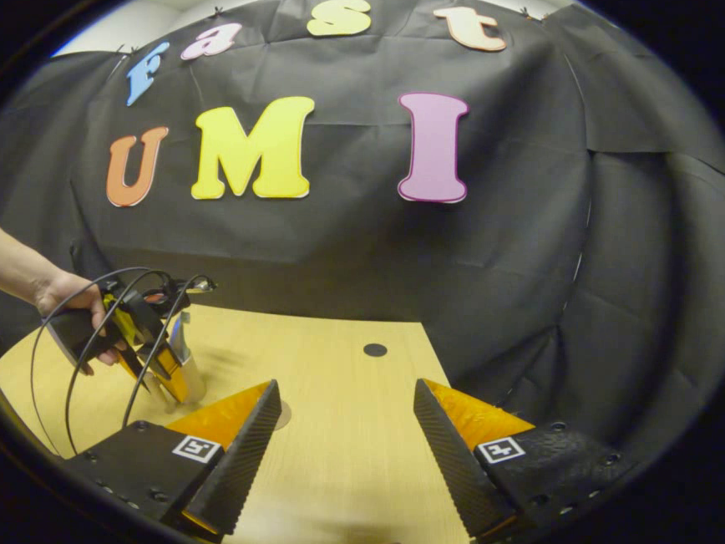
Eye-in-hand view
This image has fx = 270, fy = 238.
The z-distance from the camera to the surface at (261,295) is 68.2 centimeters.
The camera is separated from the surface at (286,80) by 53.2 centimeters.
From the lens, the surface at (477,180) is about 56.2 centimeters away.
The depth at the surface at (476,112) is 50.6 centimeters.
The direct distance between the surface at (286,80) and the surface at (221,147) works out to 27.8 centimeters.
